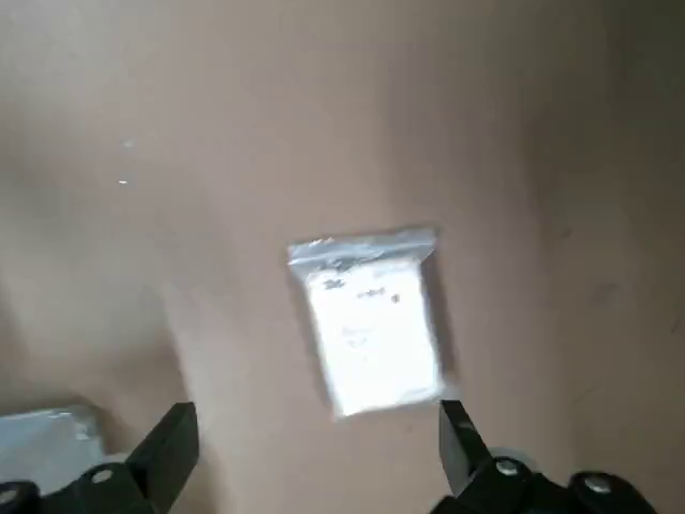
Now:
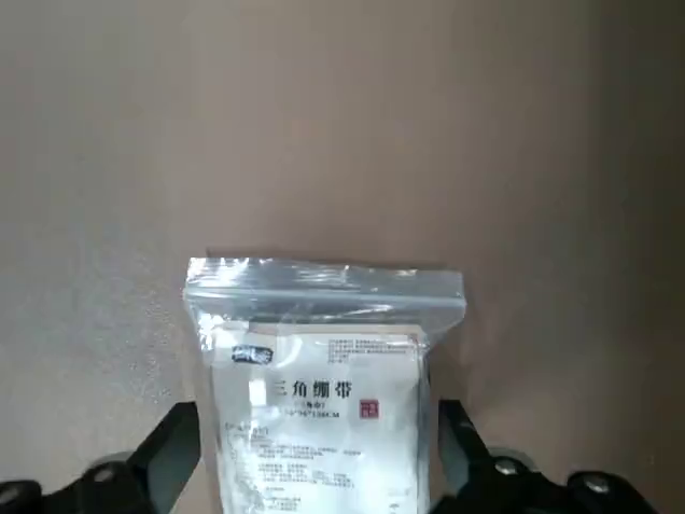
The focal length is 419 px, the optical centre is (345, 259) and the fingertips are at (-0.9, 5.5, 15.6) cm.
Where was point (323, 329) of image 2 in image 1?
[366, 266]
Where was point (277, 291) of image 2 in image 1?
[340, 252]
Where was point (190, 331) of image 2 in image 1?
[295, 284]
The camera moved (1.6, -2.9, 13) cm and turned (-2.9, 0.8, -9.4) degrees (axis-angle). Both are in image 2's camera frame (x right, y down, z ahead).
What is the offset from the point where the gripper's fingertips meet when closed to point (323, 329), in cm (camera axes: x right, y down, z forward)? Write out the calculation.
Match in image 1: (366, 266)
Lens distortion: small
Without the rotation = (366, 266) rotated by (2.9, -0.8, 9.4) degrees = (360, 248)
Disparity in y = 248 - 329 = -81 px
Pixels from centre = 248 - 259 = -11 px
Depth = (focal length * move down - pixels from centre * move ahead) / disparity = (419 * (-2.9) - (-11) * 13) / (-81) = (-1215.1 - (-143)) / (-81) = -1072.1 / (-81) = 13.2 cm
Right of the camera = (x - centre x) * depth / focal length = (323 - 345) * 13.2 / 419 = -0.7 cm
Down from the camera = (y - centre y) * depth / focal length = (329 - 259) * 13.2 / 419 = 2.2 cm
From the fingertips = (right, down, depth) - fingertips = (-0.7, 2.2, 13.2) - (-0.9, 5.5, 15.6) = (0.2, -3.3, -2.4) cm
Between the fingers? no
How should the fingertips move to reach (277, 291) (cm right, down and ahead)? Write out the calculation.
Match in image 1: (340, 252)
Lens distortion: small
Without the rotation = (340, 252) rotated by (2.9, -0.8, 9.4) degrees = (337, 230)
Disparity in y = 230 - 291 = -61 px
Pixels from centre = 230 - 259 = -29 px
Depth = (focal length * move down - pixels from centre * move ahead) / disparity = (419 * (-2.9) - (-29) * 13) / (-61) = (-1215.1 - (-377)) / (-61) = -838.1 / (-61) = 13.7 cm
Right of the camera = (x - centre x) * depth / focal length = (277 - 345) * 13.7 / 419 = -2.2 cm
Down from the camera = (y - centre y) * depth / focal length = (291 - 259) * 13.7 / 419 = 1.0 cm
From the fingertips = (right, down, depth) - fingertips = (-2.2, 1.0, 13.7) - (-0.9, 5.5, 15.6) = (-1.3, -4.5, -1.9) cm
Between the fingers? no
